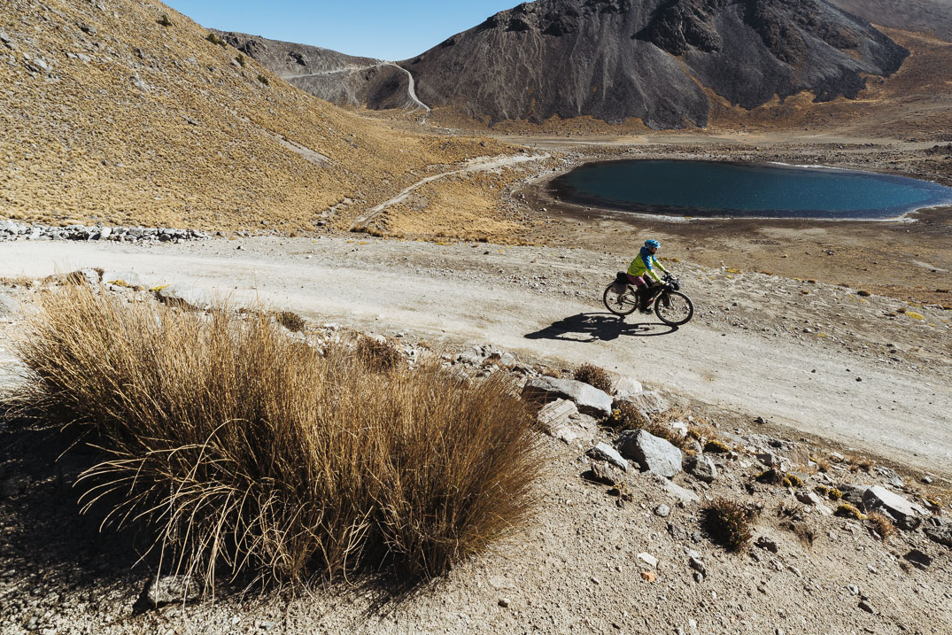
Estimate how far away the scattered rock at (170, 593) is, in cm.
283.0
